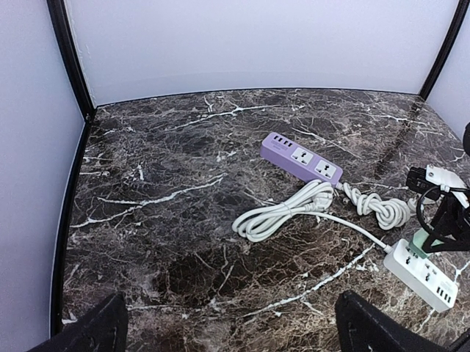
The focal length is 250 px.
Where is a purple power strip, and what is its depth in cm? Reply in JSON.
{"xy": [283, 152], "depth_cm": 45.3}
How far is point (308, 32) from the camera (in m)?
0.563
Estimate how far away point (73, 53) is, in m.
0.466
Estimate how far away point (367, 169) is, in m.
0.481
